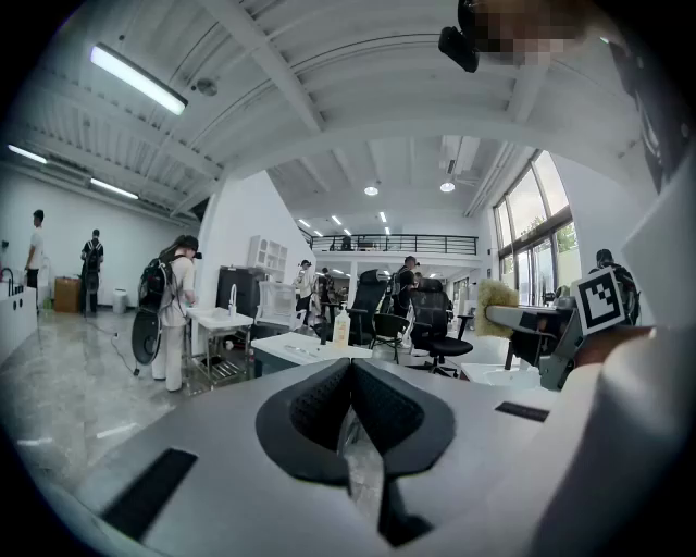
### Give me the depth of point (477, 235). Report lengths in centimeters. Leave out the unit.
543.2

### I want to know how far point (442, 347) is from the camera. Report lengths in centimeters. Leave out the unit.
131.7

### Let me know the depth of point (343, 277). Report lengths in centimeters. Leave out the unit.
722.8

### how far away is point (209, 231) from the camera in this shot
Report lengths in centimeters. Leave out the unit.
174.9

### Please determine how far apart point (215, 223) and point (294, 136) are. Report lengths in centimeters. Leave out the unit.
149.3

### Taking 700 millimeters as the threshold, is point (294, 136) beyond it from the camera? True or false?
True

